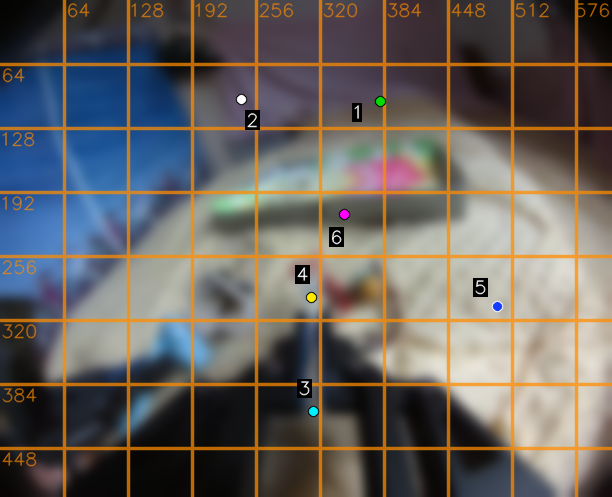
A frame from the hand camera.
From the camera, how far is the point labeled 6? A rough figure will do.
253 mm, roughly.
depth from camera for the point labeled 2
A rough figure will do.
Looks like 1305 mm.
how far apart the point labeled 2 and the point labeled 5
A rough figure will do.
Straight line: 1737 mm.
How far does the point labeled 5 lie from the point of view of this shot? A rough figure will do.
Somewhere near 122 mm.
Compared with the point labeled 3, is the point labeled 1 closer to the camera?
no
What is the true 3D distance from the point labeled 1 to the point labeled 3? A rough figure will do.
roughly 1370 mm
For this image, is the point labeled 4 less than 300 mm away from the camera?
yes
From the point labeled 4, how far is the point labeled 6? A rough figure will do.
Looks like 145 mm.
